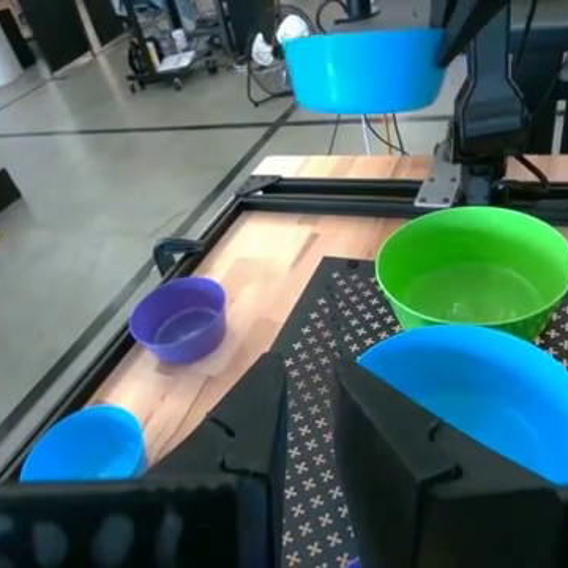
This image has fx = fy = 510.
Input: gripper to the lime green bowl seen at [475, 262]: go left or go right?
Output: Confirmed: right.
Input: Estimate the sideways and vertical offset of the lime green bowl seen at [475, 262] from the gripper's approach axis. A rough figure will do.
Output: It's 14 cm right and 5 cm down in the gripper's frame.
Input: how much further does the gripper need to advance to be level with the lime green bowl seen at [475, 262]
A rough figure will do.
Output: Around 26 cm to go.
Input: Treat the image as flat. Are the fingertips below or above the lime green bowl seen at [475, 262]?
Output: The fingertips appear below the lime green bowl seen at [475, 262] in the image.
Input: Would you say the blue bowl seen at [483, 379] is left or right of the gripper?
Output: Looks like right.
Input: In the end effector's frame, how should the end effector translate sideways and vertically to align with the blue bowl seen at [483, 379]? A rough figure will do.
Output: The sideways and vertical offset from the gripper's axis to the blue bowl seen at [483, 379] is 11 cm right and 9 cm down.
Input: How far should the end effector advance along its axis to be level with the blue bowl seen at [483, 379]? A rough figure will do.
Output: Approx. 15 cm.
